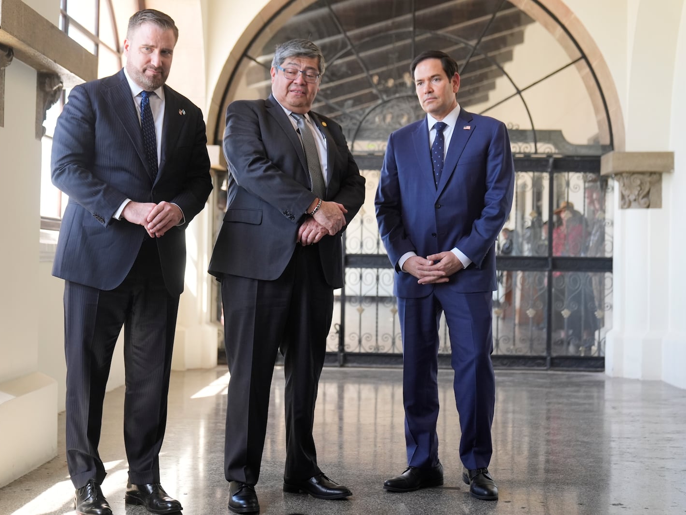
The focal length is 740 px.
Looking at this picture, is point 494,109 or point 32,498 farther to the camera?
point 494,109

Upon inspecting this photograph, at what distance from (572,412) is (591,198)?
313 centimetres

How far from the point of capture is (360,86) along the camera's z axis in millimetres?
7903

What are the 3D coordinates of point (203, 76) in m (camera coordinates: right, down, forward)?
(-1.41, -1.83, 7.44)

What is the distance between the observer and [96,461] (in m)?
2.86

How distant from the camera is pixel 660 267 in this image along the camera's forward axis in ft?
23.8

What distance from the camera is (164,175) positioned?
9.64 feet

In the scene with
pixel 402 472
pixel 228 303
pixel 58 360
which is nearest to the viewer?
pixel 228 303

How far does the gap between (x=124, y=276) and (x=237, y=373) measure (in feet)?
2.06

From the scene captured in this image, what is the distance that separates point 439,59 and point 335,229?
93 cm

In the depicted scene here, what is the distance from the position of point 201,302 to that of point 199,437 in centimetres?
328

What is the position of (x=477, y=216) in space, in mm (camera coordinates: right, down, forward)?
(623, -191, 3430)

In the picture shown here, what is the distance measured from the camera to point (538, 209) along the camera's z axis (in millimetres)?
7814

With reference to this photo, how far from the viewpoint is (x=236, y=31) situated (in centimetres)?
755

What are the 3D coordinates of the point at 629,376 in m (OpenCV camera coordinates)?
(2.81, 1.17, 7.22)

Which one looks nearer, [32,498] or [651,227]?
[32,498]

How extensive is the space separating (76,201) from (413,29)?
5911mm

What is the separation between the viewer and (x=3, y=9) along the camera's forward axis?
10.3ft

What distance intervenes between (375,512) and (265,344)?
82 cm

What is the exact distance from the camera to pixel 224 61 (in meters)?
7.52

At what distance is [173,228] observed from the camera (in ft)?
9.79

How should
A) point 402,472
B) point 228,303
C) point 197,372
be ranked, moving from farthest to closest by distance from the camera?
point 197,372 > point 402,472 > point 228,303

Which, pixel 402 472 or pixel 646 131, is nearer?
pixel 402 472
